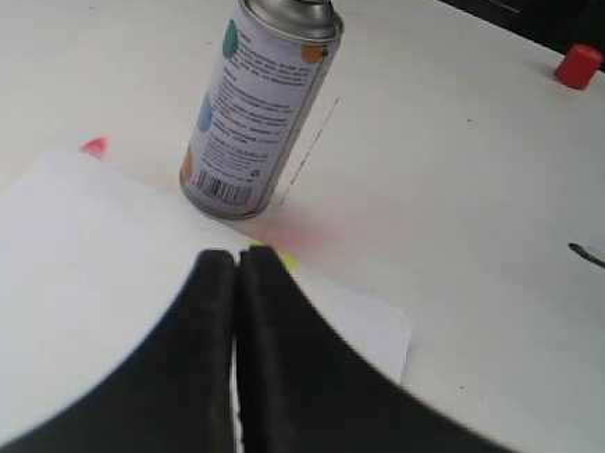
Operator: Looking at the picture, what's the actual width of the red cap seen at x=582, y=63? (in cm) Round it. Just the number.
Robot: 3
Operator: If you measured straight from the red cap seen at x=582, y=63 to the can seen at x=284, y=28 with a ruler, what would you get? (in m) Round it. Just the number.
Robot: 0.48
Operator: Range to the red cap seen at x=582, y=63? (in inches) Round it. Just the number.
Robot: 27
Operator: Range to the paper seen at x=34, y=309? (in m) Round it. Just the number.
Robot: 0.34
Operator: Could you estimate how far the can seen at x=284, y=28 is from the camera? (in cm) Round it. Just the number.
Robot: 35
